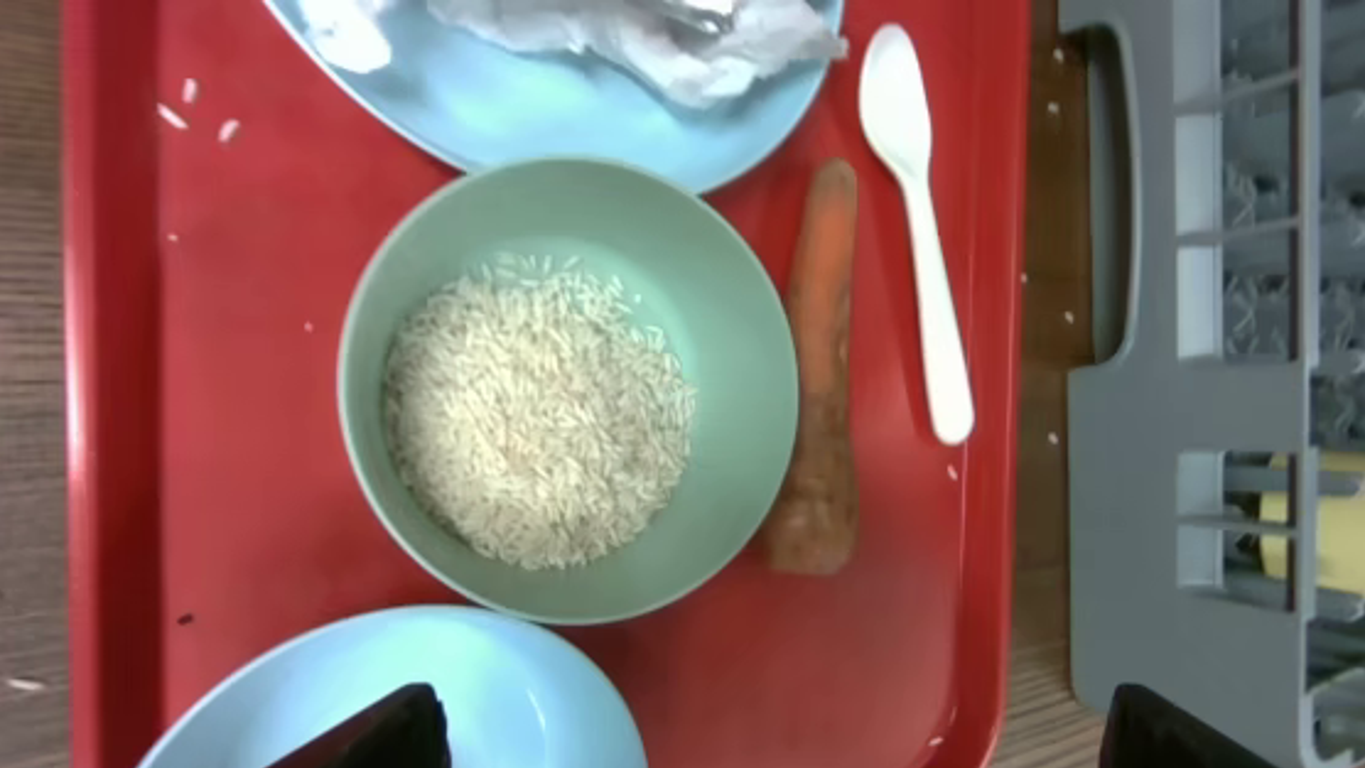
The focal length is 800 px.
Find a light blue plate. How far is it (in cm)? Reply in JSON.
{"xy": [494, 106], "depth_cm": 22.9}
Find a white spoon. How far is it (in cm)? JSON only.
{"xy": [892, 99], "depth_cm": 29.6}
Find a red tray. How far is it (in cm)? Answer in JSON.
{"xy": [811, 688], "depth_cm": 30.2}
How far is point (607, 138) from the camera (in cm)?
24.7
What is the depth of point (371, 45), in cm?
19.7
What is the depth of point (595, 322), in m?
0.244
